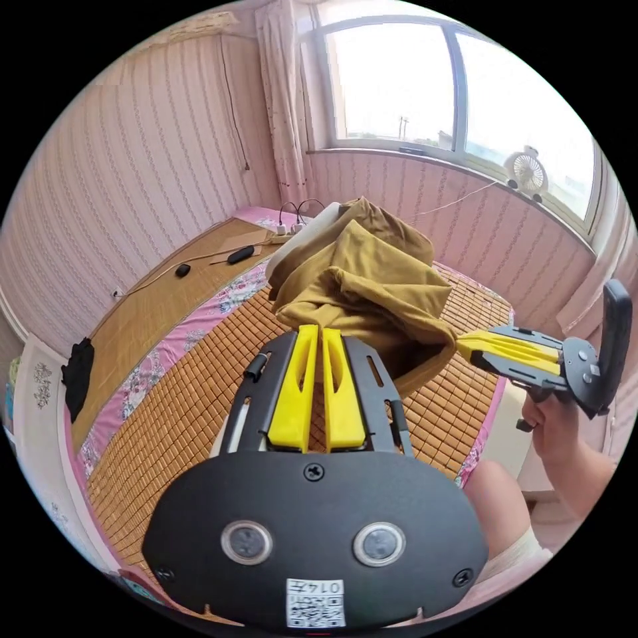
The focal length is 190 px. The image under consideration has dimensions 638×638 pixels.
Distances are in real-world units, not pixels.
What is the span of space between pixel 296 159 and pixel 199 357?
63.85 inches

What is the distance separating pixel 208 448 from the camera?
0.38 m

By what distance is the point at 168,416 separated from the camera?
0.44 meters

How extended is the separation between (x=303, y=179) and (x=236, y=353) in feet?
5.24

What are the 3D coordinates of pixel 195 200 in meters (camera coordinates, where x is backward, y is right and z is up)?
(-1.097, -1.009, 0.996)

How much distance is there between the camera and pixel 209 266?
909mm

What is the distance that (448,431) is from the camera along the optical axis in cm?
34.6

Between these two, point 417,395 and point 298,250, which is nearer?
point 298,250

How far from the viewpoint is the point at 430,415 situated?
0.38 metres

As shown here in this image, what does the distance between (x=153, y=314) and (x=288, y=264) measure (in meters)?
0.94

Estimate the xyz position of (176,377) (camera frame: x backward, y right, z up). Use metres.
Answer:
(-0.523, -0.507, -0.181)

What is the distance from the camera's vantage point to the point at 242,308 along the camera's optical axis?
67.4cm

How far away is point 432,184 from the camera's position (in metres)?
0.81

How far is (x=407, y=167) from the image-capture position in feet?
2.75

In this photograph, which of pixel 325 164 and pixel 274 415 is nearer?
pixel 274 415

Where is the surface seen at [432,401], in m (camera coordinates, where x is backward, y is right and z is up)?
(-0.398, 0.278, -0.191)

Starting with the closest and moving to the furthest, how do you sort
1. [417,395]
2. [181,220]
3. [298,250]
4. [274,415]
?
[274,415], [298,250], [417,395], [181,220]

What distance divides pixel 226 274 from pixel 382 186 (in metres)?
1.16

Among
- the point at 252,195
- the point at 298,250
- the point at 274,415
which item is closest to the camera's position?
the point at 274,415

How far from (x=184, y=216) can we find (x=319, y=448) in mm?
1744

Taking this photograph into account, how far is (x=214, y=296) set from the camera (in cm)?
74.6

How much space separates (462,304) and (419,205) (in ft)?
2.66

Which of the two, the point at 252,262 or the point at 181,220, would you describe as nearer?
the point at 252,262
